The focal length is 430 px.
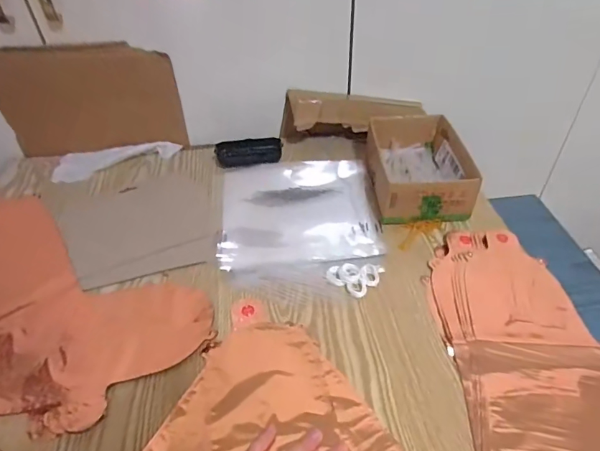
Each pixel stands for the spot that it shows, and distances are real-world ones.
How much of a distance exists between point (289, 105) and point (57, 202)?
0.408 m

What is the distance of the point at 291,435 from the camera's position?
398 mm

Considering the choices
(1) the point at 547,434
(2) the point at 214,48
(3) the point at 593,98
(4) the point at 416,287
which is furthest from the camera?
(3) the point at 593,98

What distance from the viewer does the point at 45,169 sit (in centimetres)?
74.5

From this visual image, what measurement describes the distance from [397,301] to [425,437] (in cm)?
15.5

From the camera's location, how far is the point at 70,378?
0.438m

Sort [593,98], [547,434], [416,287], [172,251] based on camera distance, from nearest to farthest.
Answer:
[547,434], [416,287], [172,251], [593,98]

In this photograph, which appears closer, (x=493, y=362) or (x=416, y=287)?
(x=493, y=362)

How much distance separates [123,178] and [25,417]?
40.0 centimetres

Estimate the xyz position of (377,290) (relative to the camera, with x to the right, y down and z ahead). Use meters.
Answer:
(0.094, 0.079, 0.520)

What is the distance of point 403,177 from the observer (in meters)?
0.670

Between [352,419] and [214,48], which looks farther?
[214,48]

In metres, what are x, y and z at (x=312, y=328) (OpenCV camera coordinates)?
(0.014, 0.116, 0.481)

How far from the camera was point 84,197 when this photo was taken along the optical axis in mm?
686

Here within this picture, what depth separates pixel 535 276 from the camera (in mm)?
524

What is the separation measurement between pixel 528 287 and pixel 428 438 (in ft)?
0.757

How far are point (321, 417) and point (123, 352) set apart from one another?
0.732ft

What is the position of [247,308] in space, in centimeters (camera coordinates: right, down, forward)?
(-6.2, 9.9, 50.9)

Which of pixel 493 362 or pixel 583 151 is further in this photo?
pixel 583 151

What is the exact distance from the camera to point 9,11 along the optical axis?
632 millimetres

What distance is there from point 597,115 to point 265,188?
5.121 feet

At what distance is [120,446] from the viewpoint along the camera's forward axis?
1.295 ft

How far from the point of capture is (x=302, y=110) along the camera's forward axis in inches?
28.44
